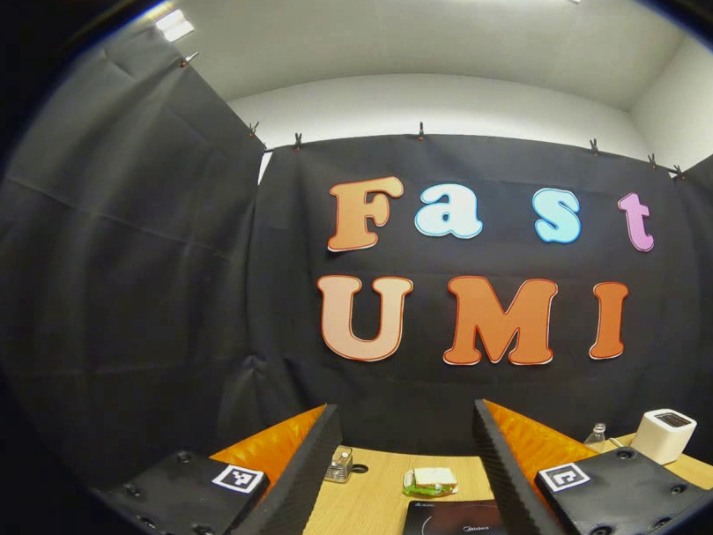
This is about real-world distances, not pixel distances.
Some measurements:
Q: How far apart, point to point, are the spot at pixel column 352, row 265 and the spot at pixel column 359, row 269?
A: 0.029m
Q: From the camera's viewpoint, is the spot at pixel column 352, row 265 closer in than the spot at pixel column 427, row 464?
A: Nope
Q: Tell me if the spot at pixel column 510, row 146 is nearer to the camera than 1.7m.
A: Yep
Q: What depth would a depth sensor at the camera report for the spot at pixel column 545, row 239?
A: 0.729m
Q: Quick one: the spot at pixel column 375, row 194 nearer the lens than the spot at pixel column 560, row 247?
A: Nope
